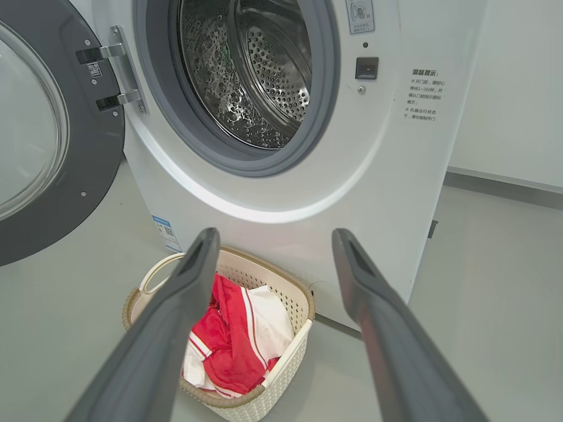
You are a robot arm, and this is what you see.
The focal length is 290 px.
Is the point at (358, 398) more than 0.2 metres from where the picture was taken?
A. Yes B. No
A.
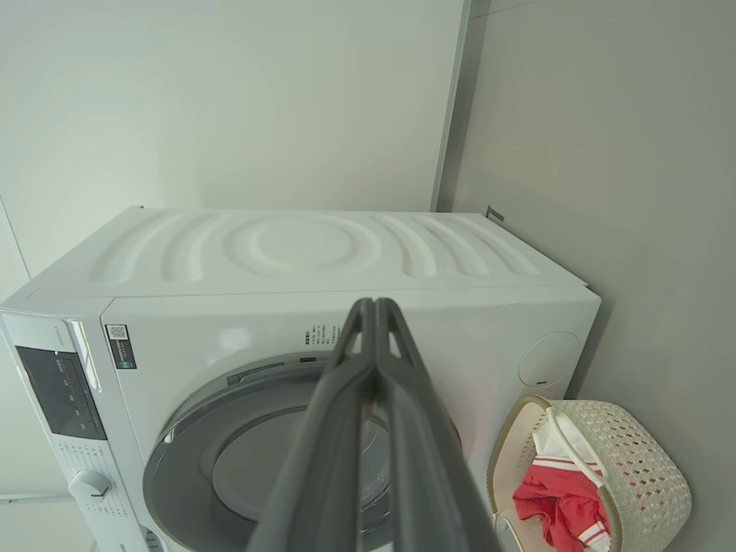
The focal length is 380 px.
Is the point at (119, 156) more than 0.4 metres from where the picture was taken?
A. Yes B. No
A.
